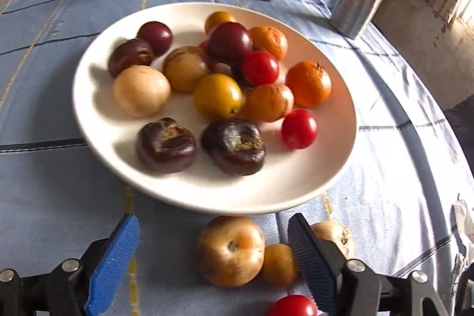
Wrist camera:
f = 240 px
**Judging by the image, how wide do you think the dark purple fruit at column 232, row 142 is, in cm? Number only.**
4.3

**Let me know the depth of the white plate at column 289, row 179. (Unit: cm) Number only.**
17.4

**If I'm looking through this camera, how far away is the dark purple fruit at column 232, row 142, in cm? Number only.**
16.4

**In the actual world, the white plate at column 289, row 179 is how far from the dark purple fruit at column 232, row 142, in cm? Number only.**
5.3

